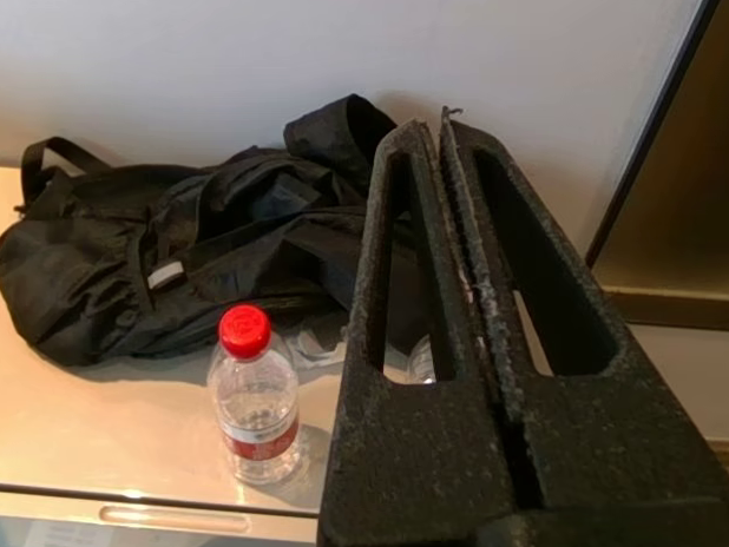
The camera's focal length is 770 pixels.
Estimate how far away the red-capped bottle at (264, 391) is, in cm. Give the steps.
True size ≈ 6.0 cm
Endpoints: (215, 404), (298, 383)
Apparent size = √((298 - 215)² + (404 - 383)²) = 86 px
Depth = focal length · true size / apparent size = 770 · 6.0 / 86 = 53.7 cm
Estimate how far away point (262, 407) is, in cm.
53.9
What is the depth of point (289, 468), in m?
0.617
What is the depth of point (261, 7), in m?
0.687
